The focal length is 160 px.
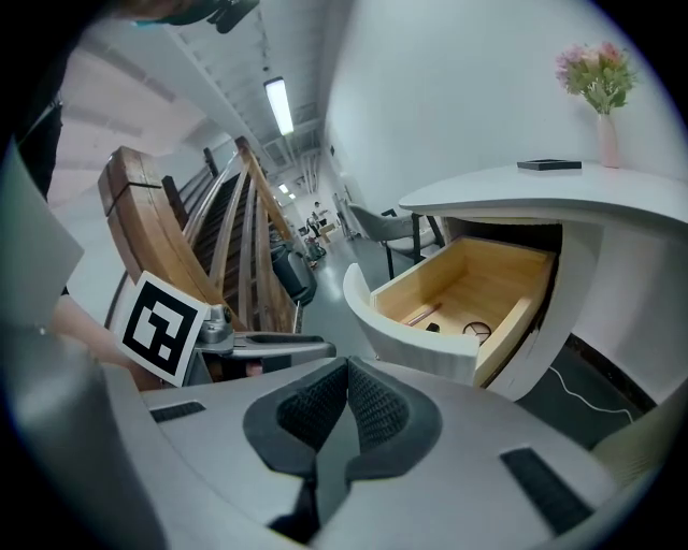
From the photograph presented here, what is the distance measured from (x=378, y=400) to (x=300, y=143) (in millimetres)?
4015

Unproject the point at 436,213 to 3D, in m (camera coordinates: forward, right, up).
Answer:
(0.236, 0.144, 0.099)

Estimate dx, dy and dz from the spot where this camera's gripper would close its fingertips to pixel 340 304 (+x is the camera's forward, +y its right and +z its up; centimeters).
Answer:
(151.7, -7.2, -25.1)

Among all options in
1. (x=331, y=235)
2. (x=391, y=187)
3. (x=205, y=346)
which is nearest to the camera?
(x=205, y=346)

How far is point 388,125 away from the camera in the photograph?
0.96m

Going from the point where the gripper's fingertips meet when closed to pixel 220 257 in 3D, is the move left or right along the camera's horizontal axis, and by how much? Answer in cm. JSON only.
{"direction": "left", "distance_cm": 60.8}

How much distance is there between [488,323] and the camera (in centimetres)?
24.9

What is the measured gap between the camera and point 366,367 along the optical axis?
0.09 meters

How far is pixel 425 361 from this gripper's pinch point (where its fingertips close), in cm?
7.4

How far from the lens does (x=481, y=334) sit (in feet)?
0.78

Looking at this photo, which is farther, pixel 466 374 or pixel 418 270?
pixel 418 270

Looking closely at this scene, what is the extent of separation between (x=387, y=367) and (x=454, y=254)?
37.5cm

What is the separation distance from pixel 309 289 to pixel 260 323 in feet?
3.34

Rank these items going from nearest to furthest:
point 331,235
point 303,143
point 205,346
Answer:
1. point 205,346
2. point 303,143
3. point 331,235

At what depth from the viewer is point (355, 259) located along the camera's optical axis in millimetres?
2604

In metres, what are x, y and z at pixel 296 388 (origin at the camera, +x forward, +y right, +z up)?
(0.062, -0.023, -0.050)

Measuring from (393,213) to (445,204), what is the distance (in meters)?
1.19

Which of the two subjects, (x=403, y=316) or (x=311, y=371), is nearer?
(x=311, y=371)

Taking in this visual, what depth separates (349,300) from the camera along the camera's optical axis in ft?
0.68

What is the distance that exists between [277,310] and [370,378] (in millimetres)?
1301

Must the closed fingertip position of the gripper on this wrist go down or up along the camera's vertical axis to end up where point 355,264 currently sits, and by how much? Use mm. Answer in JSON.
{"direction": "up", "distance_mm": 71}

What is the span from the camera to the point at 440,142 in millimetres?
678

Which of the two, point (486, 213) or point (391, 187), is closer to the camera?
point (486, 213)

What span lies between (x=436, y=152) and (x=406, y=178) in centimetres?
42.8

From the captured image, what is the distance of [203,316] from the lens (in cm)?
9.5

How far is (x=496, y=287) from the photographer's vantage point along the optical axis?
0.30 meters

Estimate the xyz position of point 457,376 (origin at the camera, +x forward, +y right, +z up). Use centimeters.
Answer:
(11.5, 9.7, -9.1)
